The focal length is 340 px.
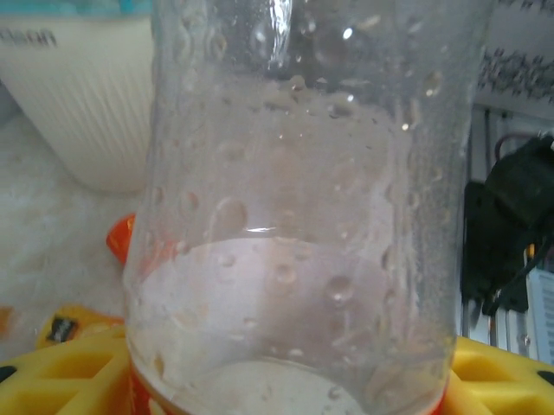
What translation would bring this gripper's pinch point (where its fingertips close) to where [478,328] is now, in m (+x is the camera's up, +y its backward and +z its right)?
(-0.097, -0.281, 0.230)

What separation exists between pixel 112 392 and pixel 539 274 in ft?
1.687

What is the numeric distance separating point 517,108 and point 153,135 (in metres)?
0.630

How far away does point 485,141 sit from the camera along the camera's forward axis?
57.4cm

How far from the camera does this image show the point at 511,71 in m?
0.572

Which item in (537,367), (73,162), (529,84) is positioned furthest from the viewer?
(529,84)

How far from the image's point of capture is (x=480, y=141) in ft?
1.884

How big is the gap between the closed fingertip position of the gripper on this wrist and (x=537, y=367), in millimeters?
58

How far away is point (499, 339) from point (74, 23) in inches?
20.39

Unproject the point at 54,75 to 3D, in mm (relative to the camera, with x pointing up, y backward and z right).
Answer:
(129, -322, -207)

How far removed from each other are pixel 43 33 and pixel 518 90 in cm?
69.9

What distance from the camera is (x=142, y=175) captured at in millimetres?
458

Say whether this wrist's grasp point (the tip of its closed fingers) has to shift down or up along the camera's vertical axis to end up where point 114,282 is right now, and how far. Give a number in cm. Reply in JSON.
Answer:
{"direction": "down", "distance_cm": 5.1}

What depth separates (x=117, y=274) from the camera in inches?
15.93

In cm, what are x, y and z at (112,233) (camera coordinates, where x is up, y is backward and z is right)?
(-2.6, -37.4, -17.5)

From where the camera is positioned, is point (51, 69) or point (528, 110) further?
point (528, 110)

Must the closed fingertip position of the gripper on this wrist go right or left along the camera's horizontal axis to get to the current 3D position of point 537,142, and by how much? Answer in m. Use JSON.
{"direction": "right", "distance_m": 0.268}

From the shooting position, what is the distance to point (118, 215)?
459mm

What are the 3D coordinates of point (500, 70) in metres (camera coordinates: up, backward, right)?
(0.241, -0.578, 0.394)

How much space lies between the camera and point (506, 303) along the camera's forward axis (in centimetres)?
38.6

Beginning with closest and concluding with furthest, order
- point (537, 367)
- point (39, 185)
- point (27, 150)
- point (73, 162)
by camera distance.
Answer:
point (537, 367) → point (73, 162) → point (39, 185) → point (27, 150)

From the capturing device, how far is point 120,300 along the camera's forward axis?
1.267 feet

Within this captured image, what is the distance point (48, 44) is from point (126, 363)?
1.094 ft

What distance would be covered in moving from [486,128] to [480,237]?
274 millimetres

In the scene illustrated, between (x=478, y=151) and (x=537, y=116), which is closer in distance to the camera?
(x=478, y=151)

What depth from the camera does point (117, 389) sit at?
2.38 inches

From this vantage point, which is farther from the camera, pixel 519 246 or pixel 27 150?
pixel 27 150
